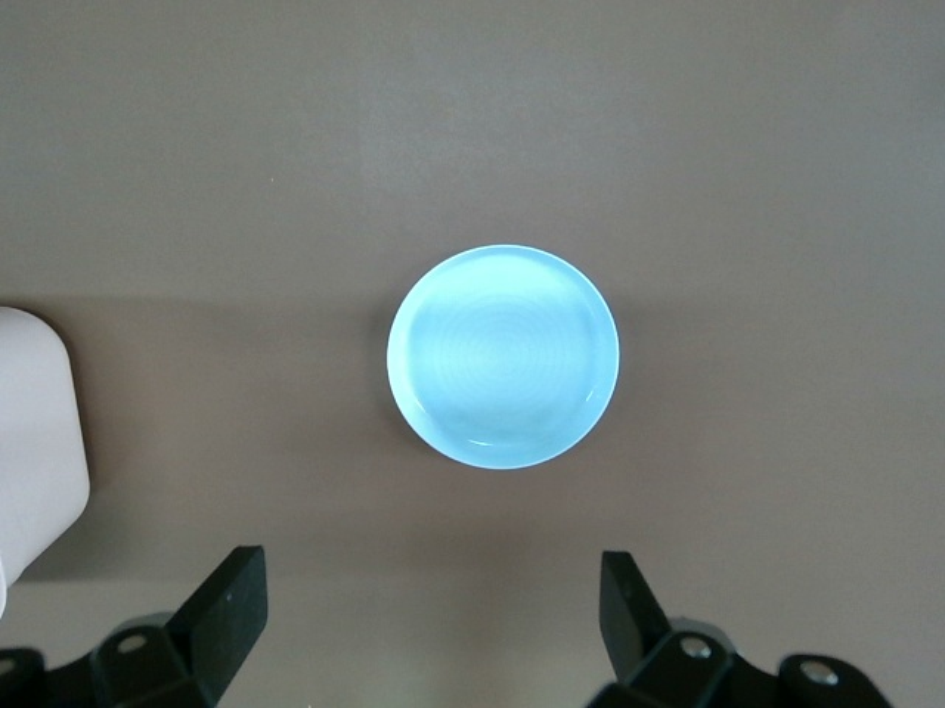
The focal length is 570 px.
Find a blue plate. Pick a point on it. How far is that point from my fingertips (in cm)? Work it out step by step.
Where the fingertips would meet: pixel (438, 564), depth: about 16.4 cm
Blue plate: pixel (504, 350), depth: about 46.7 cm
Forward = object depth - fingertip depth = 46.7 - 16.4 = 30.3 cm
Right of the fingertips: about 3.4 cm
Down from the fingertips: about -6.5 cm
Total distance = sqrt(forward^2 + right^2 + down^2) = sqrt(30.3^2 + 3.4^2 + (-6.5)^2) = 31.2 cm
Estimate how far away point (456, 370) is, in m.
0.471
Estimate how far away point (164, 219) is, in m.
0.441
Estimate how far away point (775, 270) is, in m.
0.459
